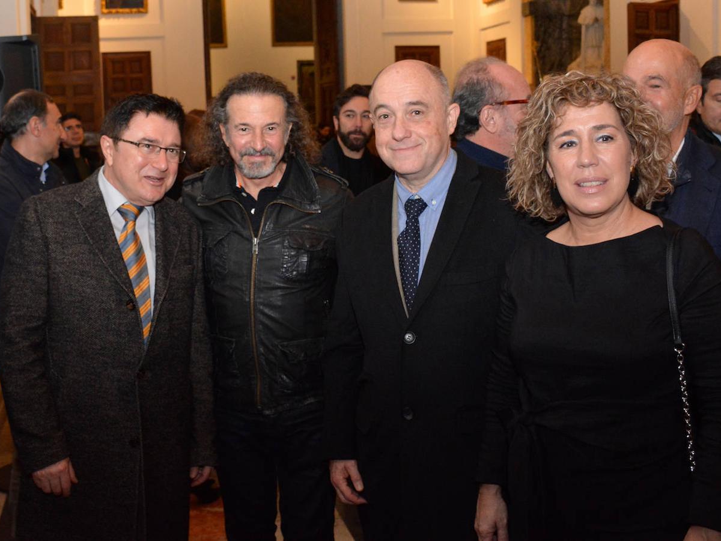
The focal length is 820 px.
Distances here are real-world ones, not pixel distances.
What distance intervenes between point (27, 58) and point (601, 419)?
5.72 metres

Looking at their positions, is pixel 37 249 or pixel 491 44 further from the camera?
pixel 491 44

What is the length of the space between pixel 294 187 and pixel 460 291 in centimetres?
91

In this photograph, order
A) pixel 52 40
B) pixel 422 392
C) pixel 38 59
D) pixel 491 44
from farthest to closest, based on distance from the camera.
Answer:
pixel 491 44 > pixel 52 40 > pixel 38 59 > pixel 422 392

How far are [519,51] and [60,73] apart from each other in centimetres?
747

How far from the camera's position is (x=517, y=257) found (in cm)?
243

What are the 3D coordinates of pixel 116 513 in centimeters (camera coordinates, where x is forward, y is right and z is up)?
(283, -84, -84)

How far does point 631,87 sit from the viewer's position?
2.33 meters

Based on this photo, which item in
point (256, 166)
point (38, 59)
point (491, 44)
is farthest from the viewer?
point (491, 44)

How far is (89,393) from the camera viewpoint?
278 cm

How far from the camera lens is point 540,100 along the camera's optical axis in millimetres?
2384

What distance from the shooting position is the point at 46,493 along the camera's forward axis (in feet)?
9.13

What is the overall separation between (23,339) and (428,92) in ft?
5.11

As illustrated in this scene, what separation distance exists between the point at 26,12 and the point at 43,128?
198 inches

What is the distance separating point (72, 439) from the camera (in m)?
2.80

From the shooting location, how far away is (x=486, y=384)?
2.51 m

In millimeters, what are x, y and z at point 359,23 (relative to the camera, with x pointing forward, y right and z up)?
(15414, -17, 4623)

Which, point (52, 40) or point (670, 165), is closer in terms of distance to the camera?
point (670, 165)

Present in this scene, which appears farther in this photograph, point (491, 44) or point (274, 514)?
point (491, 44)

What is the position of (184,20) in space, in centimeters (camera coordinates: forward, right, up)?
(1553, -333, 473)

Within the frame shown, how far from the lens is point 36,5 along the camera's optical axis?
11798 millimetres

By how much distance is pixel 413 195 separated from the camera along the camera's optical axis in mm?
2752

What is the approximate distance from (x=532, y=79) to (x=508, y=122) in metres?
10.8
